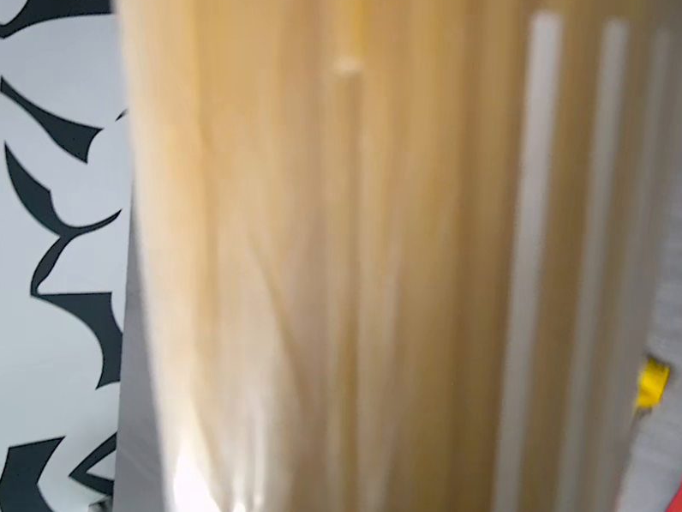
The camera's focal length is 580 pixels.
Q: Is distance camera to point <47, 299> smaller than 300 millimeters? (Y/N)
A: N
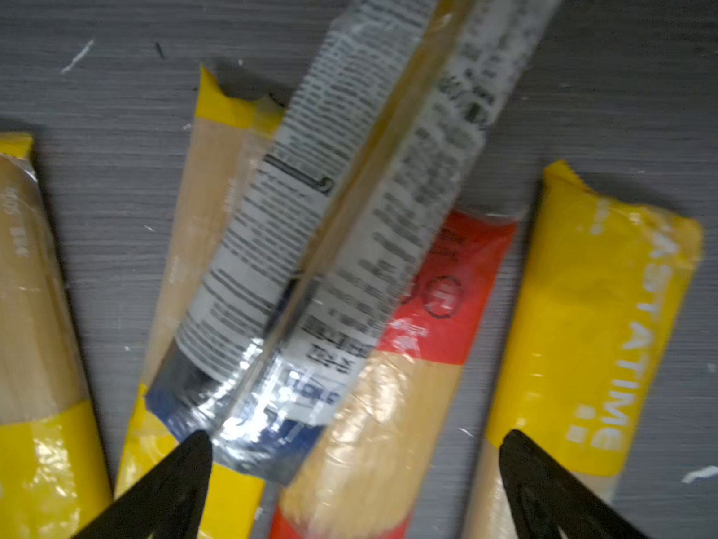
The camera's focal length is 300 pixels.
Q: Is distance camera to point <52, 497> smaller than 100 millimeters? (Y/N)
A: N
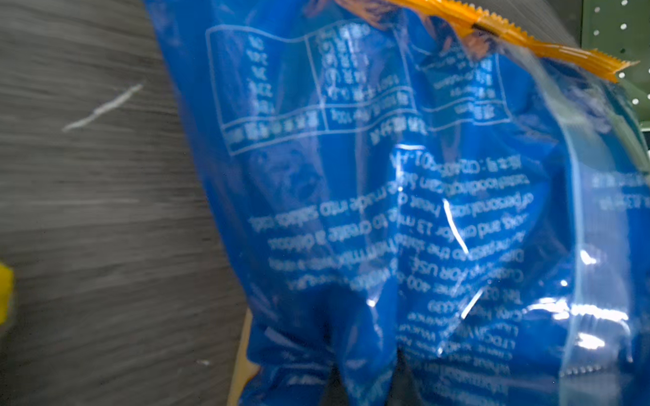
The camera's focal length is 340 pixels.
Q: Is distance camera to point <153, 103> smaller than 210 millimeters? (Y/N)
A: Y
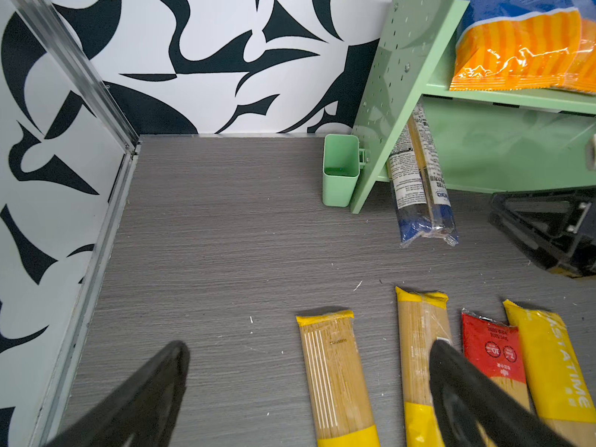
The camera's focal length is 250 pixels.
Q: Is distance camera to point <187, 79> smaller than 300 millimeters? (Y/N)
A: N
